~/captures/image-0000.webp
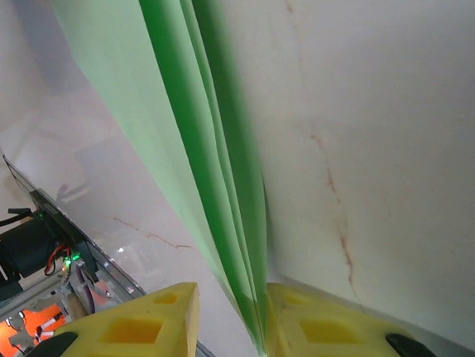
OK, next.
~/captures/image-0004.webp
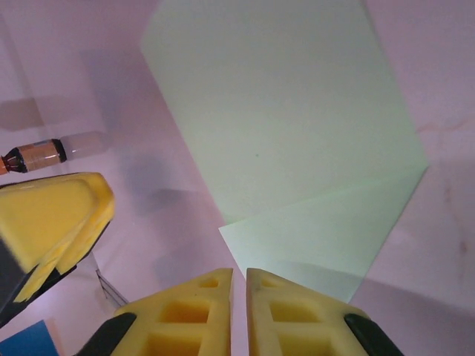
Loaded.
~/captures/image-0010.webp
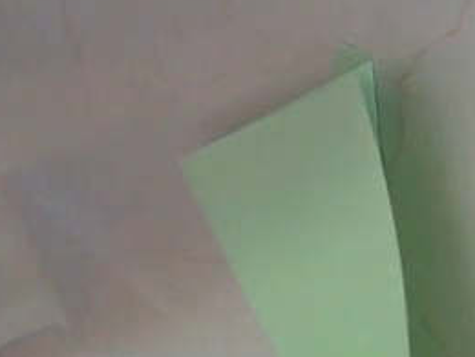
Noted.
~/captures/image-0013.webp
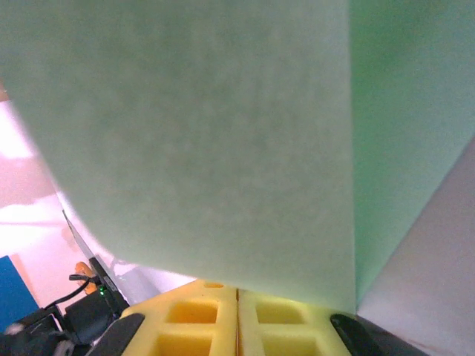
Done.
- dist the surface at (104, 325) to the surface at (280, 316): 43 centimetres
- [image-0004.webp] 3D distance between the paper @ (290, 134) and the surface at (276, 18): 4 centimetres
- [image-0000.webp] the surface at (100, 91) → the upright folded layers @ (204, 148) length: 7 centimetres
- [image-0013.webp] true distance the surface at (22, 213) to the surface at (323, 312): 71 centimetres
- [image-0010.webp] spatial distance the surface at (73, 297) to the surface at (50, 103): 12 centimetres
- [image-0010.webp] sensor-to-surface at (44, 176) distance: 37 centimetres
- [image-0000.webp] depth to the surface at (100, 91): 13 centimetres
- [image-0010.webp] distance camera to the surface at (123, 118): 28 centimetres
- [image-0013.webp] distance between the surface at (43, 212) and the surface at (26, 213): 3 centimetres
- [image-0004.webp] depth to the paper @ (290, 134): 12 centimetres
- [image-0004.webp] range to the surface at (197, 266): 22 centimetres
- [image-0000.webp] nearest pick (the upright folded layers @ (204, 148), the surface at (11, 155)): the upright folded layers @ (204, 148)
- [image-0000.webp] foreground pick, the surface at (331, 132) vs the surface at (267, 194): the surface at (331, 132)
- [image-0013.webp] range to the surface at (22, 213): 60 centimetres
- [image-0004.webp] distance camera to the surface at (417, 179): 8 centimetres
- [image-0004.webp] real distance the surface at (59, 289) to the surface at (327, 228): 69 centimetres
